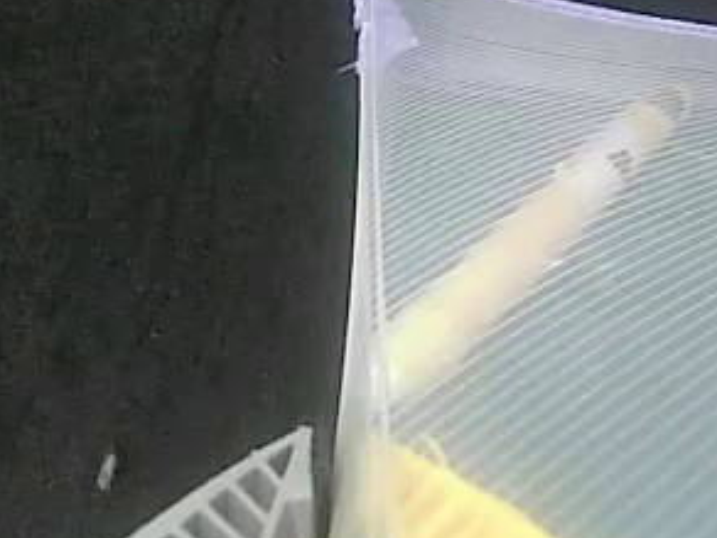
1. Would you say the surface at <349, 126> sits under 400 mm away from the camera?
Yes.
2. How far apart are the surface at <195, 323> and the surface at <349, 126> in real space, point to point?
~62 mm.
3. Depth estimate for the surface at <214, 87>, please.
~285 mm.
